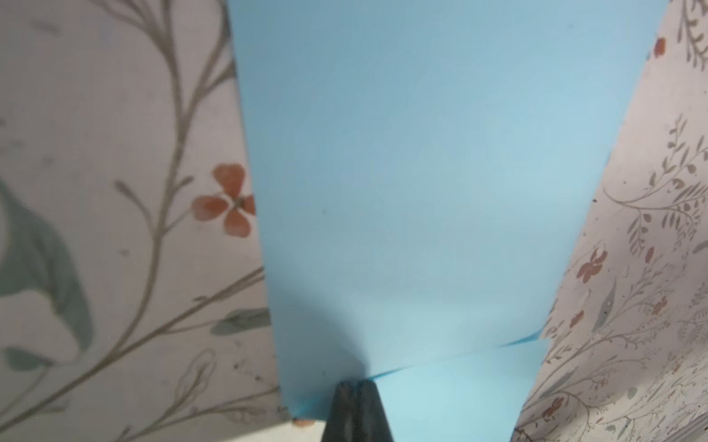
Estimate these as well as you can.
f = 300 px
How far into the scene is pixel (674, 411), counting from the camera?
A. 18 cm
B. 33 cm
B
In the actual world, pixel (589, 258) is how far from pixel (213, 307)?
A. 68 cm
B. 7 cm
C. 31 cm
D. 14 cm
D
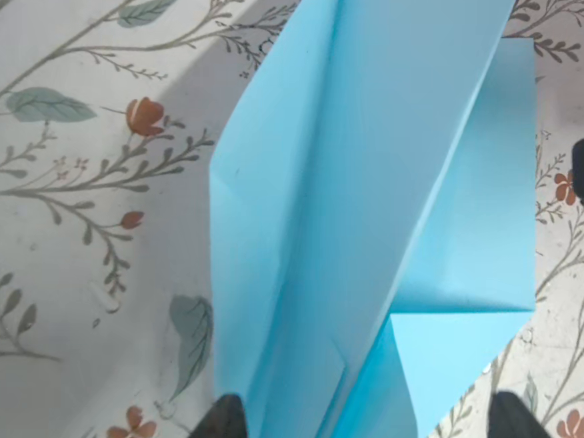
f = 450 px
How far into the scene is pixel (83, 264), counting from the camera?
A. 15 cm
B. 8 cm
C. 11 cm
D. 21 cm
A
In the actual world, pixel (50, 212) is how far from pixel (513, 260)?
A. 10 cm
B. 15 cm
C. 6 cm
B
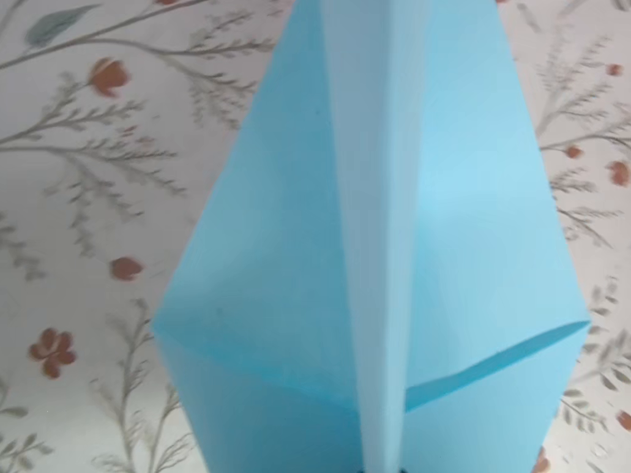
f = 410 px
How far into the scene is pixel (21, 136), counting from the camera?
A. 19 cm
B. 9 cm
A
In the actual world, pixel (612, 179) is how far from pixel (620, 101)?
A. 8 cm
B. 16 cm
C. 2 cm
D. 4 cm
D
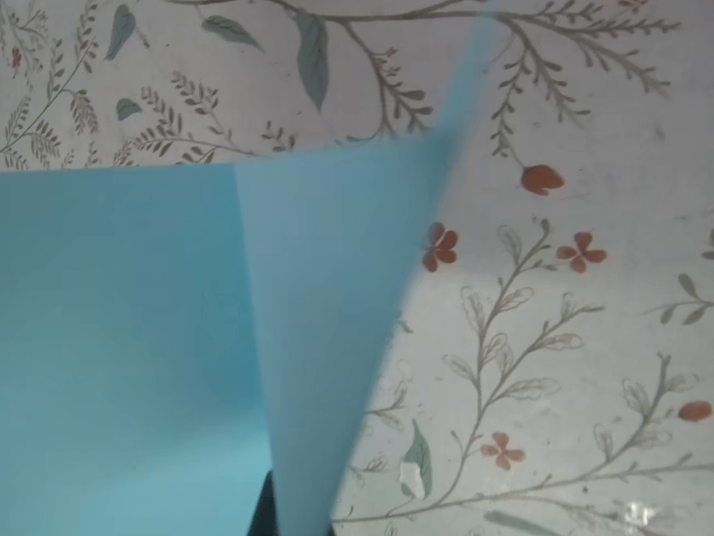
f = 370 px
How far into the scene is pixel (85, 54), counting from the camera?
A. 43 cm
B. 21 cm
B
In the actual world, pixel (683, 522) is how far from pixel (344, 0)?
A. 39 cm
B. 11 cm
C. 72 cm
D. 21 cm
D
